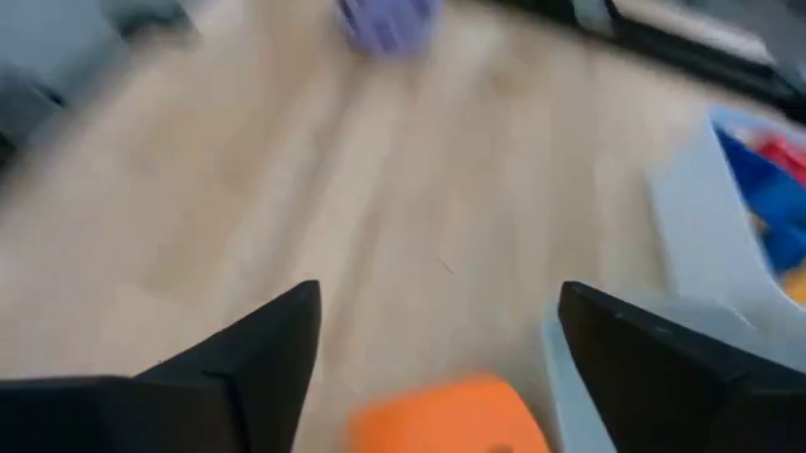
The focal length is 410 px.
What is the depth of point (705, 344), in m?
0.071
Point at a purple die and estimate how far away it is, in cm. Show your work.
Position in the image: (383, 23)
Opposite edges: (344, 28), (431, 28)
Size in the image = 431 − 344 = 87 px
Actual size ≈ 8.5 cm
Distance from the camera = focal length × actual size ÷ size in the image = 410 × 8.5 ÷ 87 = 40.1 cm
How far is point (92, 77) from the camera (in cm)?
30.6
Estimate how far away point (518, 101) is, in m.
0.407
